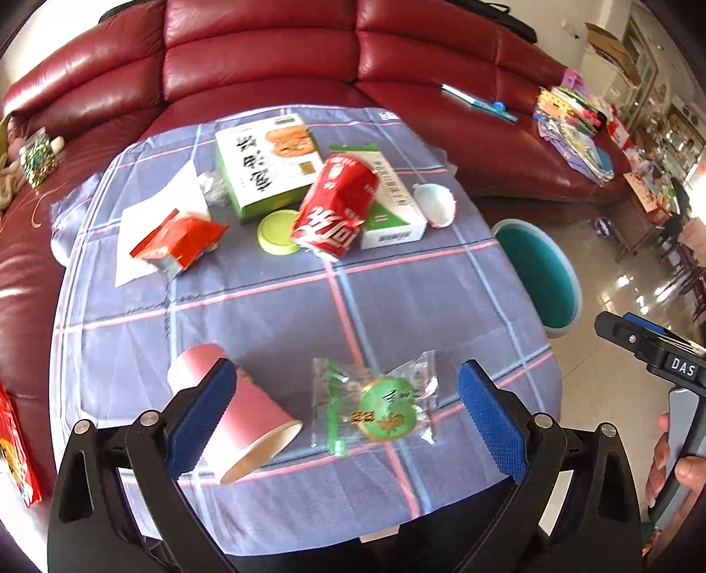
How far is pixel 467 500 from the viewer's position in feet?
0.57

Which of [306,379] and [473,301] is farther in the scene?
[473,301]

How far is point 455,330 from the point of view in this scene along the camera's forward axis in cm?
26.1

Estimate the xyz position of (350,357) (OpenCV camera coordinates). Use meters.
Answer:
(-0.002, 0.062, 0.233)

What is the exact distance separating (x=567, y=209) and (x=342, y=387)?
1300 mm

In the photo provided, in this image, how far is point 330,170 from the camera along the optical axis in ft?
0.77

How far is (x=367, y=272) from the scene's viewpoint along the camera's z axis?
0.921ft

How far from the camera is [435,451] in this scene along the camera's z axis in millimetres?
198

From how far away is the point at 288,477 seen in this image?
0.564 ft

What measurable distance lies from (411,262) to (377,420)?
17.4 cm

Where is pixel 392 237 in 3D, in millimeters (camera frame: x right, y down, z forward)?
(43, -52, 290)

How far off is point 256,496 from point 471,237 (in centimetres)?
36.7

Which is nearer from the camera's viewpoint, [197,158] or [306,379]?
[306,379]

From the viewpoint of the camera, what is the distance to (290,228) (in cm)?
28.4

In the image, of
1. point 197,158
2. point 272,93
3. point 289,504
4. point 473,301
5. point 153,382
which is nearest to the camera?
point 289,504

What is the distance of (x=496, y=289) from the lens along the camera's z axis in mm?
296

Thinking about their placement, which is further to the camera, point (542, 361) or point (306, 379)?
point (542, 361)

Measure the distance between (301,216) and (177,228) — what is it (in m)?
0.13

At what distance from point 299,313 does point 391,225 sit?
0.13 meters

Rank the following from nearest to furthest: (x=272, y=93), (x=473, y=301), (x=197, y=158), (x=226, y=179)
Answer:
(x=226, y=179) < (x=473, y=301) < (x=197, y=158) < (x=272, y=93)

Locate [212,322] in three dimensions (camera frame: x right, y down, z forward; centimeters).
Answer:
(-12.9, 3.3, 22.8)

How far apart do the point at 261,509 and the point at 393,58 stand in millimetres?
1241

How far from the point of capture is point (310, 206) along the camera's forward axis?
237 millimetres
